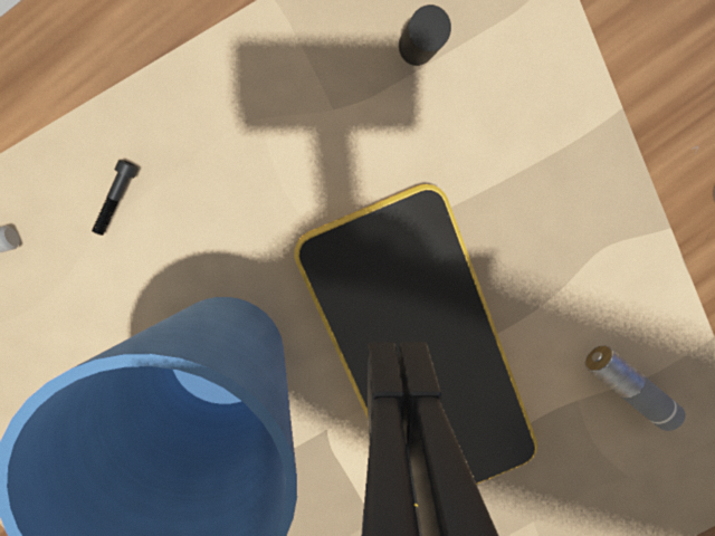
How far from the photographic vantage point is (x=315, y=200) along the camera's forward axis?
0.19m

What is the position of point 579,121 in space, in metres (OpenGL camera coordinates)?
(0.093, 0.062, -0.194)

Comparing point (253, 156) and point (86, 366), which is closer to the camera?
point (86, 366)

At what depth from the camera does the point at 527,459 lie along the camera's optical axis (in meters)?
0.22

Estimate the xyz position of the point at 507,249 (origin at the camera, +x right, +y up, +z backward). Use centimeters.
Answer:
(6.6, 0.8, -20.3)

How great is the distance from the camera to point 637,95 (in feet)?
0.64

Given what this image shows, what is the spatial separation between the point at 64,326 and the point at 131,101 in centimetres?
9.8

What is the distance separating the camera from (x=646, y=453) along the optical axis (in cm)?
23.0

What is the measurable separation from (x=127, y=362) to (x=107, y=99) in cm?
12.1

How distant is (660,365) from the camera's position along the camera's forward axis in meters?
0.22

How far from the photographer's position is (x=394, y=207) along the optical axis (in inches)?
7.37

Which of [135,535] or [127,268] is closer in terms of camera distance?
[135,535]

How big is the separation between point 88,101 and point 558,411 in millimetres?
245

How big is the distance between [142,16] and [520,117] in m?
0.15

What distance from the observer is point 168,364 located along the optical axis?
0.11 meters

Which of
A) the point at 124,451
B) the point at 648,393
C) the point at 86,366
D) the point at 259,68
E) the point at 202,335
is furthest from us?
the point at 648,393

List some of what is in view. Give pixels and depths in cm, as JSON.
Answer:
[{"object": "cup", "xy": [160, 436], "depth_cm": 17.2}, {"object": "cap", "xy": [425, 35], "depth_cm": 16.1}, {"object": "battery", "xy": [635, 388], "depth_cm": 20.5}, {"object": "phone", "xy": [428, 297], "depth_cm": 19.6}, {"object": "bolt", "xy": [114, 194], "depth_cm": 18.0}]

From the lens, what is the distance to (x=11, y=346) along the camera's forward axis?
195 mm
